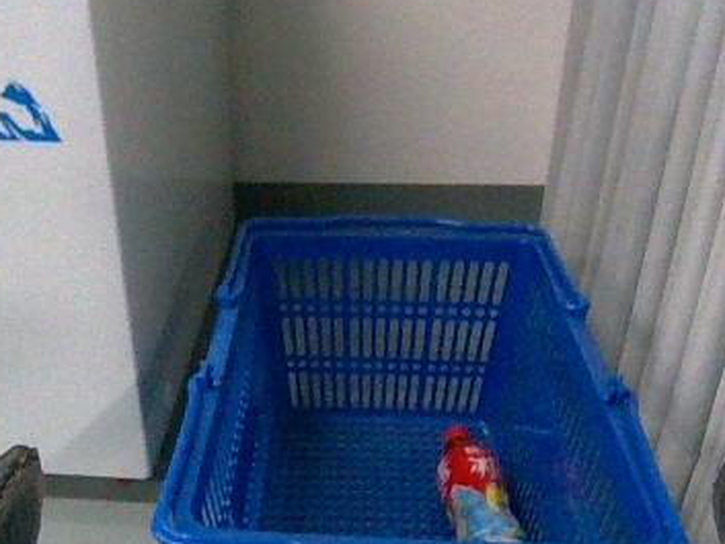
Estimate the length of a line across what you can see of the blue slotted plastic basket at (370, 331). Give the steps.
Actual size ~ 32.9 cm
Edges: (174, 456), (662, 484)
Size in the image = sqrt((662 - 174)**2 + (484 - 456)**2) = 489 px
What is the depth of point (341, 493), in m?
0.85
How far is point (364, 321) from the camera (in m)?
0.90
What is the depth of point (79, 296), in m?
0.67
